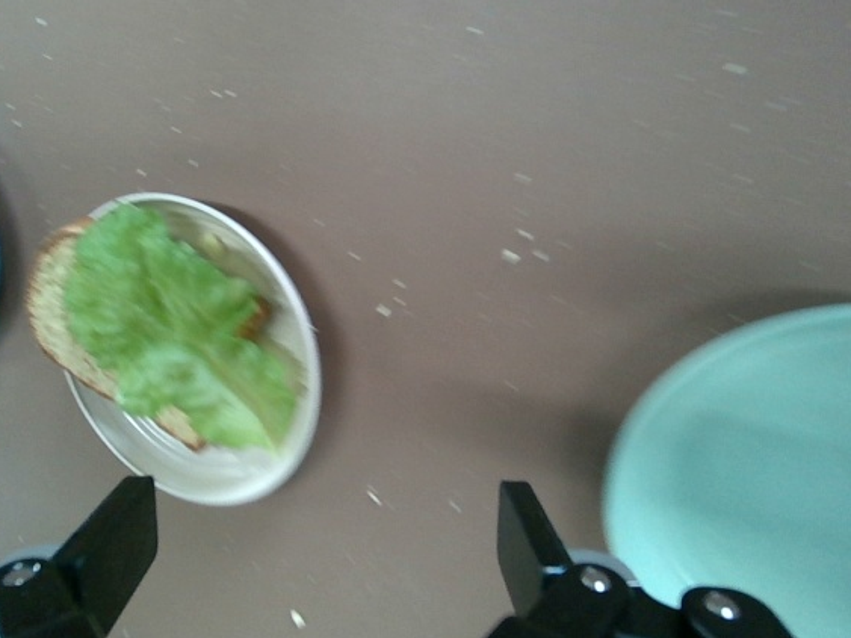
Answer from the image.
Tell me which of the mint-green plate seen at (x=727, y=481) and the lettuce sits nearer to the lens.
mint-green plate
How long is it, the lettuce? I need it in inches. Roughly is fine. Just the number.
6
